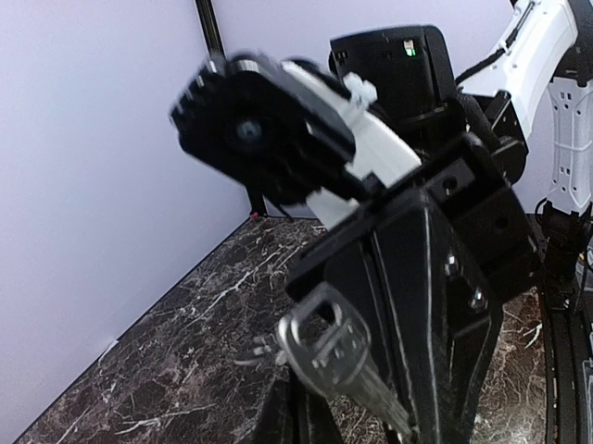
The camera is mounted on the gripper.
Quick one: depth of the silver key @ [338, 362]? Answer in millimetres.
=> roughly 66 mm
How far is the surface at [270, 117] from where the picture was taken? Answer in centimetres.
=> roughly 8.5 cm
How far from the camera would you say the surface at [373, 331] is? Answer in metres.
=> roughly 0.086 m
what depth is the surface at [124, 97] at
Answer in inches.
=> roughly 22.2 in
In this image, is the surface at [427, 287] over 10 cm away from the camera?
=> no
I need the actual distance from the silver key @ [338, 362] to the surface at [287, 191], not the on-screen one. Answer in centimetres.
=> roughly 5.7 cm
